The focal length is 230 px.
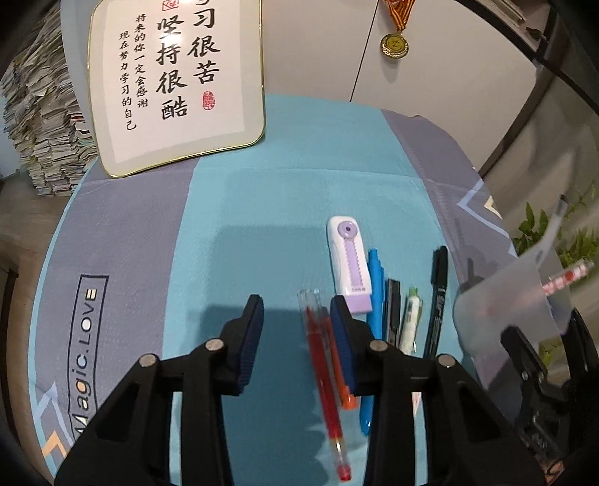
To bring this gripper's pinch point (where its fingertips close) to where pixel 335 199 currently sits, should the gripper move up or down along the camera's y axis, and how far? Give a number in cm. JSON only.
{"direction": "up", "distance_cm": 7.6}

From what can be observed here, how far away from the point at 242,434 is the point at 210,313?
8.7cm

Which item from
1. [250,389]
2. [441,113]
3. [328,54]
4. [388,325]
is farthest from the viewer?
[441,113]

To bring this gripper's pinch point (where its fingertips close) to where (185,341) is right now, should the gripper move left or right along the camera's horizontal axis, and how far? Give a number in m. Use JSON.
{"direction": "left", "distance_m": 0.078}

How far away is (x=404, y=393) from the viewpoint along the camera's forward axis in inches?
2.09

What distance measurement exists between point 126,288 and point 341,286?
0.539 feet

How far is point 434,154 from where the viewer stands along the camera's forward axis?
282 millimetres

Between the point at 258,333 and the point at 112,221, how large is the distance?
0.600 feet

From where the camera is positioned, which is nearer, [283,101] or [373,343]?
[373,343]

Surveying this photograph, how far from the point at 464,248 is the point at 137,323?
30.8 centimetres

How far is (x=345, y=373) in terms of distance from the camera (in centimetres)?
7.8

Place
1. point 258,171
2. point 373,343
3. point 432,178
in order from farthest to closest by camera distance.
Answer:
point 432,178, point 258,171, point 373,343

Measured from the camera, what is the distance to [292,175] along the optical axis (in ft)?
0.704

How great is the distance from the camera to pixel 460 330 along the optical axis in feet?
0.502

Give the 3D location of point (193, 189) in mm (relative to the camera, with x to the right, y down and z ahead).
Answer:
(-99, -51, 192)

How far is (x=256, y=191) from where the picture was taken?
0.653ft

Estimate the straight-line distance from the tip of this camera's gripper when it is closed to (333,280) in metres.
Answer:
0.045

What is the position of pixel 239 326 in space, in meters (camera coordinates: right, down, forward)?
(-0.025, 0.034, 0.089)

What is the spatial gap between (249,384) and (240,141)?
22.1 cm

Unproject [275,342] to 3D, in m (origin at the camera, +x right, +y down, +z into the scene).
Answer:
(-0.016, 0.065, 0.141)

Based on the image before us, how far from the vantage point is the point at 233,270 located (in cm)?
16.2

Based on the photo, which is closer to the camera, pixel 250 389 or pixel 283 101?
pixel 250 389

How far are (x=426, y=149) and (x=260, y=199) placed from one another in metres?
0.262

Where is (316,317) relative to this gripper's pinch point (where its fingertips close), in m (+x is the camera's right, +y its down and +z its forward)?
(0.011, 0.015, 0.020)

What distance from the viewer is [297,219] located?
0.190 metres

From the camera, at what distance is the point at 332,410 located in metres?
0.116

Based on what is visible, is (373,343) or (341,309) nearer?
(373,343)
